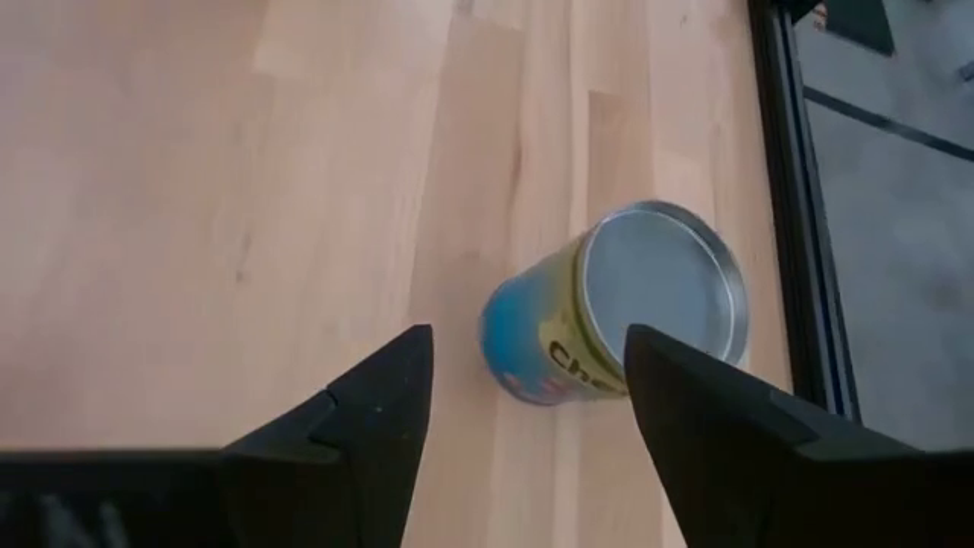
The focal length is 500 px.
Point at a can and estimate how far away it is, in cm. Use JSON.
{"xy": [647, 271], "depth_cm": 16.5}
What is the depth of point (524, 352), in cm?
19.6
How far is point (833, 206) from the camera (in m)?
1.652
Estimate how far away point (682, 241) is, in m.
0.174
